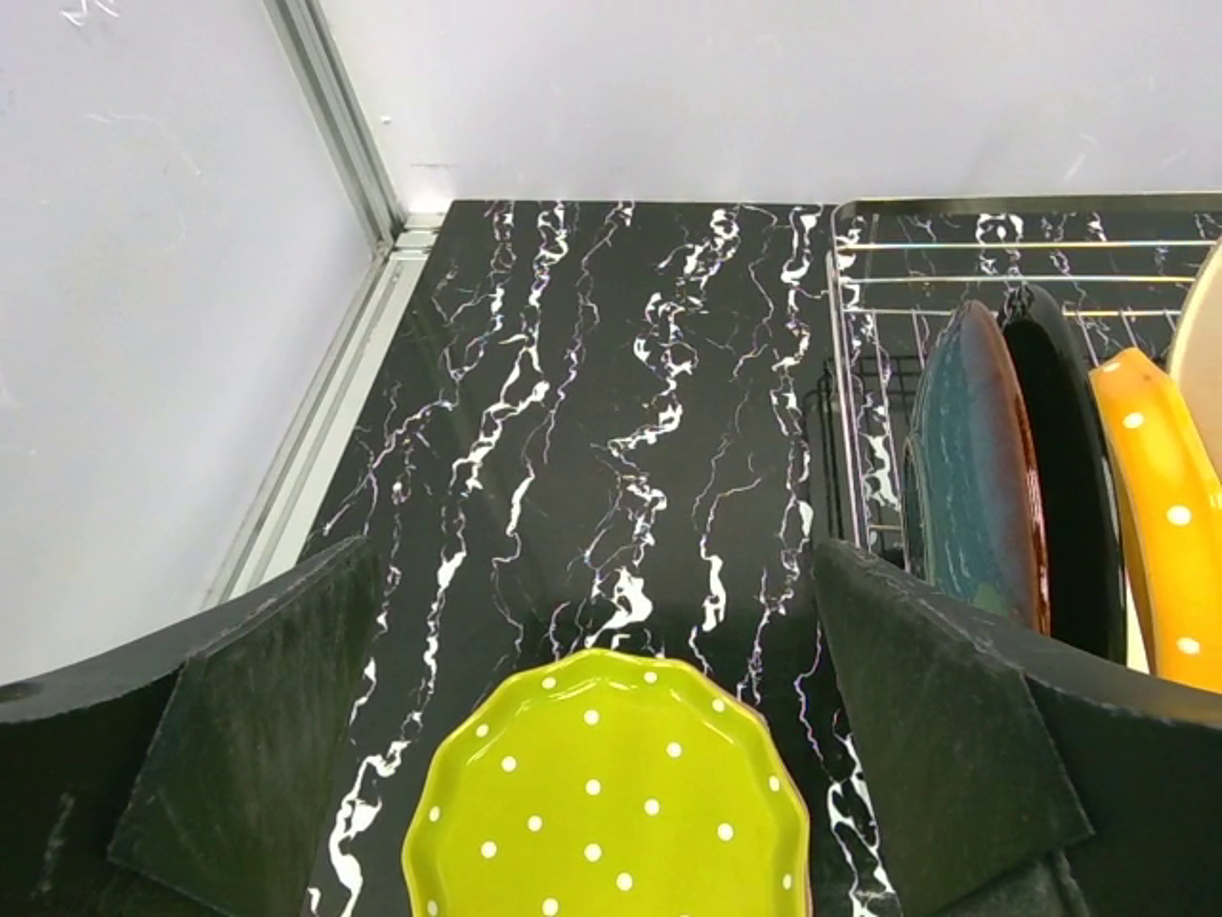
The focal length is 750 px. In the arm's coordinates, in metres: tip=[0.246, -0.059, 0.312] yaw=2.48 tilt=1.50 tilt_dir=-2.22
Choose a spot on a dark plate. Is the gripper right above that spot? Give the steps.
Dark plate: pixel (1045, 352)
Going straight down, the gripper lands at: (662, 830)
Gap right in the picture ≈ 0.158 m
Gap up in the picture ≈ 0.131 m
Picture right, in the arm's axes = (cos(yaw), sin(yaw)) = (cos(2.48), sin(2.48)) = (-0.789, 0.614)
Picture up, in the arm's axes = (-sin(yaw), cos(yaw)) = (-0.614, -0.789)
Move = gap right * picture right + gap up * picture up = 0.158 * (-0.789, 0.614) + 0.131 * (-0.614, -0.789) = (-0.205, -0.006) m
Target = tip + move = (0.246, -0.059) + (-0.205, -0.006) = (0.041, -0.065) m
Distance to move = sqrt((-0.205)^2 + (-0.006)^2) = 0.205 m
Lined up (within 0.02 m)? 0.205 >= 0.02, so no
